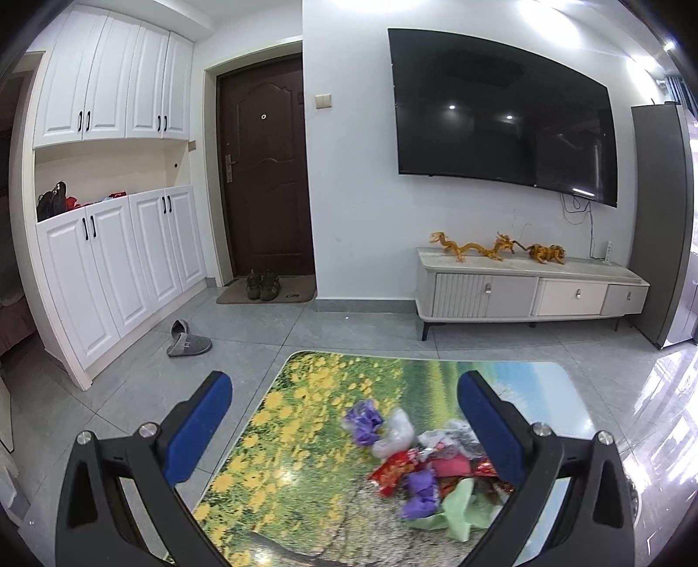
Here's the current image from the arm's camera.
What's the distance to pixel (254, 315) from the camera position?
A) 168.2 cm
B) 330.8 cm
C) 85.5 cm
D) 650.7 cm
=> A
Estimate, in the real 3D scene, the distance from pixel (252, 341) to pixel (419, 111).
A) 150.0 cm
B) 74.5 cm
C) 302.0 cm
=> A
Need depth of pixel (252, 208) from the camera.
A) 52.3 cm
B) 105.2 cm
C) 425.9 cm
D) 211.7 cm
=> D
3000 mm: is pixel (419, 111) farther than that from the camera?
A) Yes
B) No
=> B
